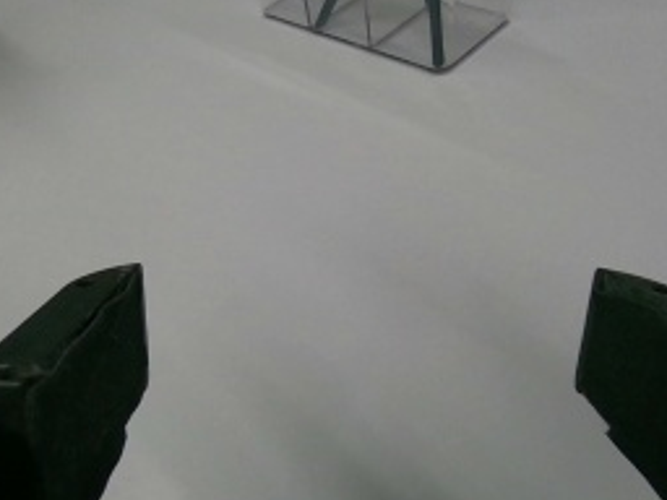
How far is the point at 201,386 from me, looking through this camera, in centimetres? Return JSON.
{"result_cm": 17.1}
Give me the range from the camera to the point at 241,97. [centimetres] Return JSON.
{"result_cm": 27.1}
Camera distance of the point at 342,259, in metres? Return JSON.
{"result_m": 0.195}
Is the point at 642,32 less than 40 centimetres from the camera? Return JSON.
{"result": true}
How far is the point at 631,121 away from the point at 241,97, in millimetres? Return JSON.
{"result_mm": 167}
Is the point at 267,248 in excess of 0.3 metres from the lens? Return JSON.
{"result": false}
